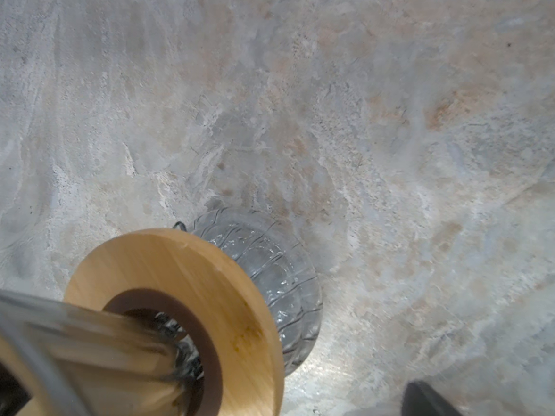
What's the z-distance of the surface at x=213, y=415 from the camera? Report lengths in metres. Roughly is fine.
0.11 meters
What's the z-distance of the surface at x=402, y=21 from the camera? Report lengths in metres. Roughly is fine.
0.18 meters
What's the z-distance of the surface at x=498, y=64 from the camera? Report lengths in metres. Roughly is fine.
0.17 meters
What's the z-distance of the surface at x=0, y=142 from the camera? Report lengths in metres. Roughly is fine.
0.28 meters
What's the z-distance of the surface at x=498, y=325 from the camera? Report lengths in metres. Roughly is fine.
0.18 meters
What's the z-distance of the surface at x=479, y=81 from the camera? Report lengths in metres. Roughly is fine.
0.18 meters
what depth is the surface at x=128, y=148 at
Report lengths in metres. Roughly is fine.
0.24 meters
